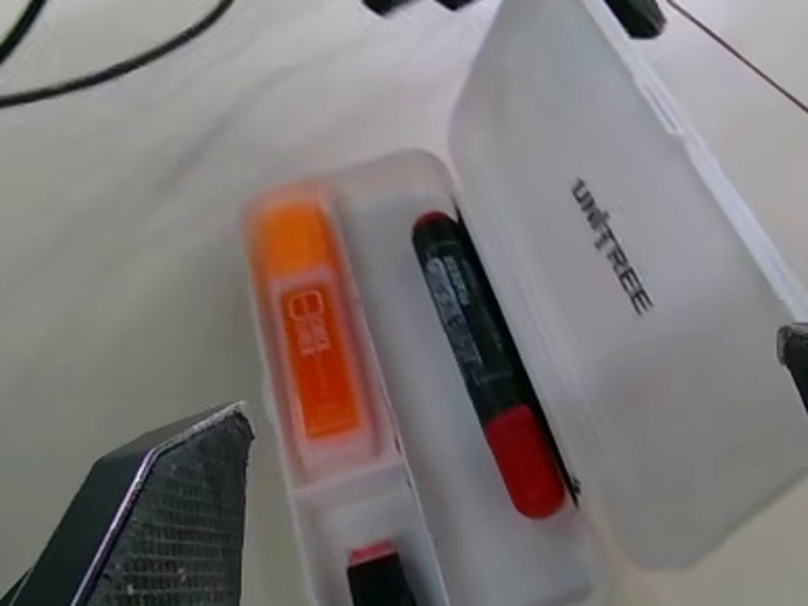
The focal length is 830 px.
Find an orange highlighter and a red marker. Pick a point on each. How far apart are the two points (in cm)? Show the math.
Orange highlighter: pixel (311, 334), depth ≈ 28.2 cm
Red marker: pixel (480, 373), depth ≈ 26.9 cm
Gap across the image ≈ 5.9 cm
Depth gap = 28.2 - 26.9 = 1.3 cm
Straight-line distance = sqrt(gap across the image^2 + depth gap^2) = sqrt(5.9^2 + 1.3^2) = 6.0 cm
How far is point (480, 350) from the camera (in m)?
0.27
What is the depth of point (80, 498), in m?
0.07
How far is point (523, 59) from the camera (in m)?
0.28
